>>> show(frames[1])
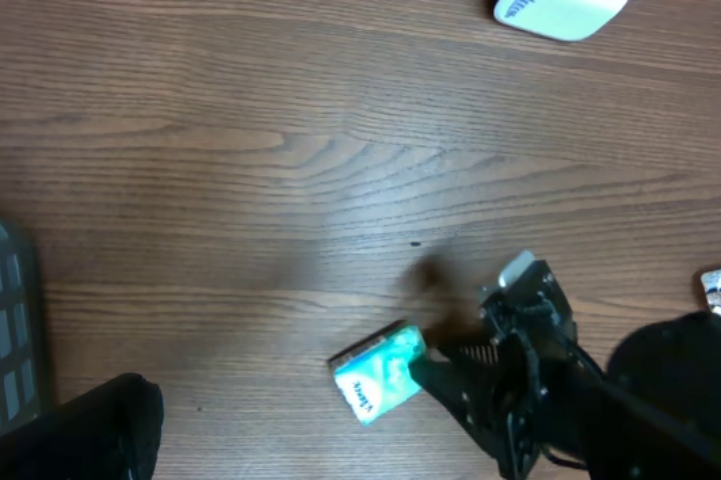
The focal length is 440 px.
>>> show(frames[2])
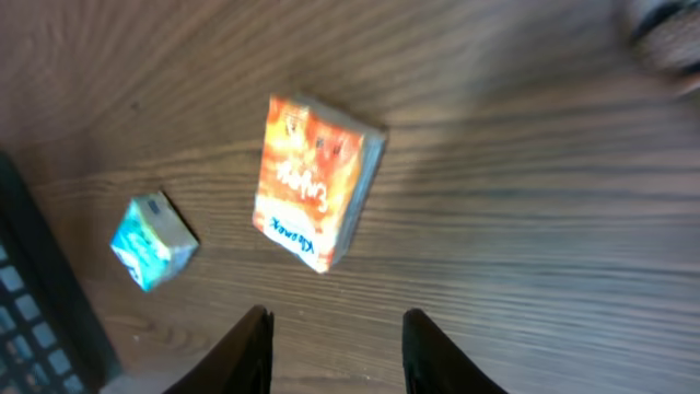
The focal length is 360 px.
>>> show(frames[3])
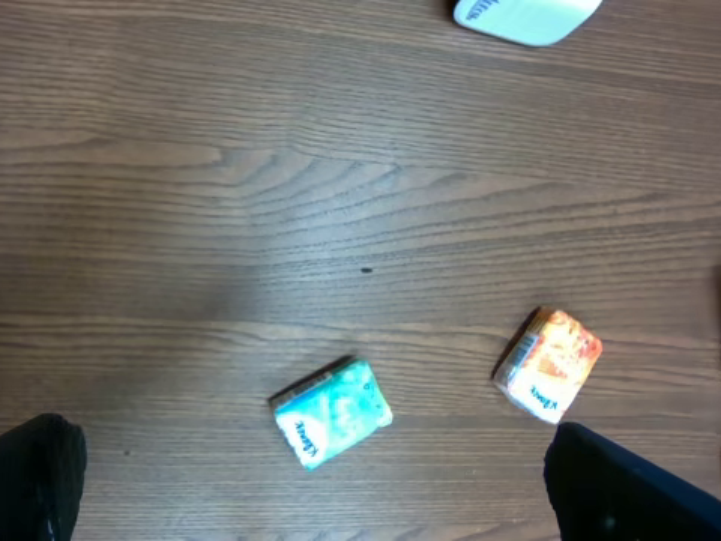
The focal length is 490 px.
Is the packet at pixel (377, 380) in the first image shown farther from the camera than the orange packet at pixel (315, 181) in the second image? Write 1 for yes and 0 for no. 1
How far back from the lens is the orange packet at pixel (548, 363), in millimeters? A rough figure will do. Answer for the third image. 368 millimetres
